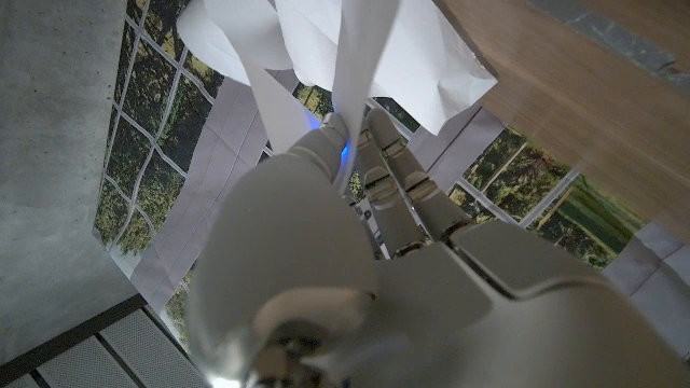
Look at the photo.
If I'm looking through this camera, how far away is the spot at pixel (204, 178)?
about 591 mm
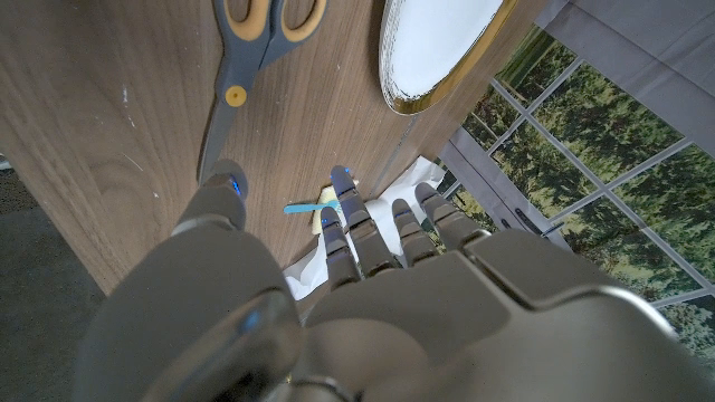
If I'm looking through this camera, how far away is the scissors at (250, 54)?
about 181 mm
